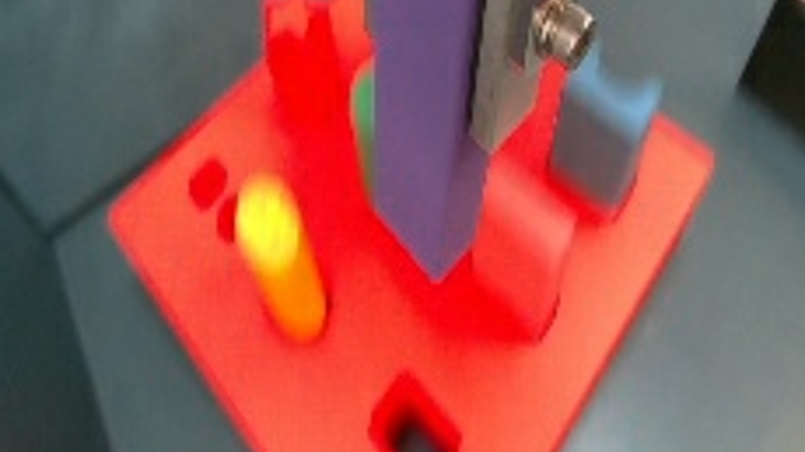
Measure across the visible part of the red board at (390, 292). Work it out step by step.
Physical size ≈ 23.8 cm
Edge pixels: (163, 160), (580, 404)
Size in the image = √((580 - 163)² + (404 - 160)²) = 483 px
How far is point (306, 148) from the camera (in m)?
0.305
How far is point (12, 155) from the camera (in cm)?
33.7
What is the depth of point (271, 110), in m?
0.320
